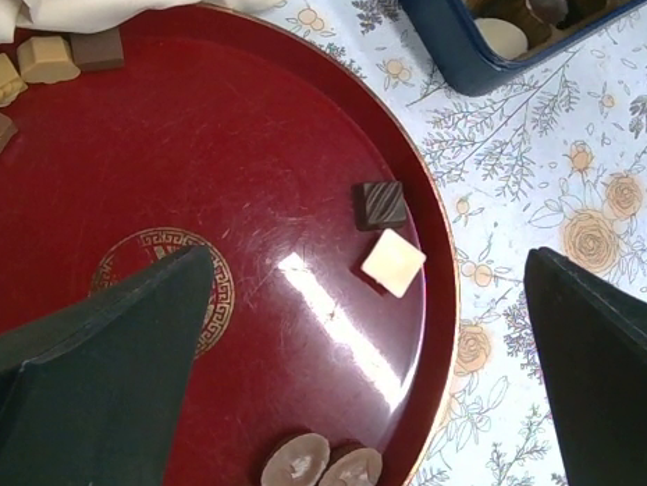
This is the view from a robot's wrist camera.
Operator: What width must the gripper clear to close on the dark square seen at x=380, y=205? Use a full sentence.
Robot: The true width of the dark square seen at x=380, y=205 is 2.7 cm.
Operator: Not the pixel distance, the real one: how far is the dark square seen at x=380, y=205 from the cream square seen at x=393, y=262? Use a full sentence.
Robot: The distance from the dark square seen at x=380, y=205 to the cream square seen at x=393, y=262 is 3.1 cm.
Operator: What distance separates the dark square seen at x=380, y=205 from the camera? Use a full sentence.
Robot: Along the camera's viewing axis, the dark square seen at x=380, y=205 is 32.3 cm out.
